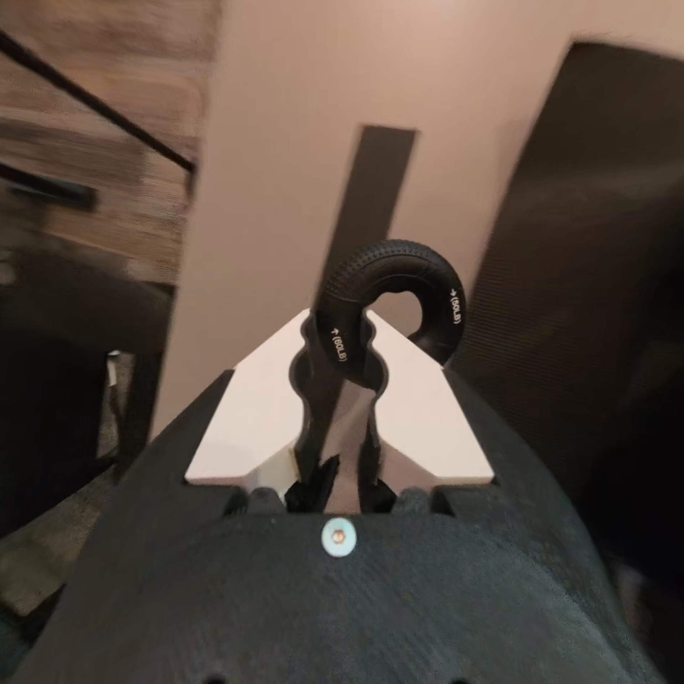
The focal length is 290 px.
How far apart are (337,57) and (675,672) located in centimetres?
50.2

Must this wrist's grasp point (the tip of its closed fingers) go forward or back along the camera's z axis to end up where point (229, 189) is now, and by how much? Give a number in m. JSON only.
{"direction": "forward", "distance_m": 0.112}

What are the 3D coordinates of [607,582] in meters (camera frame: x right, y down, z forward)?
(0.045, 0.041, 0.049)

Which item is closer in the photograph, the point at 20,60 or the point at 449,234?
the point at 449,234

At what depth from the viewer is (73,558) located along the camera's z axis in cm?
138.2

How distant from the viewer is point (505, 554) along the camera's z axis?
0.048 m

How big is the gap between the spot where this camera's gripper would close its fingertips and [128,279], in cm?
26.4

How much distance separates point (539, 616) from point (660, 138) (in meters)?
0.271

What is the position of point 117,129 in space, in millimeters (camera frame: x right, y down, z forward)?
(-907, -857, 1157)

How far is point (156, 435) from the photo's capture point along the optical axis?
1.021ft

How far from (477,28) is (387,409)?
280mm

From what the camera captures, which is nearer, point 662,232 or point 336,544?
point 336,544

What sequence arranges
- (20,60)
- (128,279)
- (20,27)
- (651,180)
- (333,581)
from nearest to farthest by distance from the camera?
(333,581) → (651,180) → (128,279) → (20,60) → (20,27)

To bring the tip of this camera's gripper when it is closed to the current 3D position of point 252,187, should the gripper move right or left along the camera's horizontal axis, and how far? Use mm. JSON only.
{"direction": "left", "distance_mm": 81}

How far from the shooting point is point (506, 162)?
0.204m

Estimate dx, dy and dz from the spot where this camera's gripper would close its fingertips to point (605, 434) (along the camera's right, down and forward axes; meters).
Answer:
(0.179, 0.078, 0.043)

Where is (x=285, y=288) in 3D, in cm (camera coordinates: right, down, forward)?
(-5.0, -4.8, 25.8)

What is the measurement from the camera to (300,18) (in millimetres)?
234

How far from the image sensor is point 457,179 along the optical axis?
21.4 centimetres

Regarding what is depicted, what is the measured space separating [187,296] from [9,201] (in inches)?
73.56

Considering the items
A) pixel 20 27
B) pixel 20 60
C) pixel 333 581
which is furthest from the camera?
pixel 20 27

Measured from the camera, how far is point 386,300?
23.4cm

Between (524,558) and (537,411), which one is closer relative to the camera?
(524,558)

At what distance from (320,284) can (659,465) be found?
26.7 cm

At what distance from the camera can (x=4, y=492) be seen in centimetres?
50.5

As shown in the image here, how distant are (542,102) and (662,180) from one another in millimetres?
90

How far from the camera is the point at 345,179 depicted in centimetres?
23.6
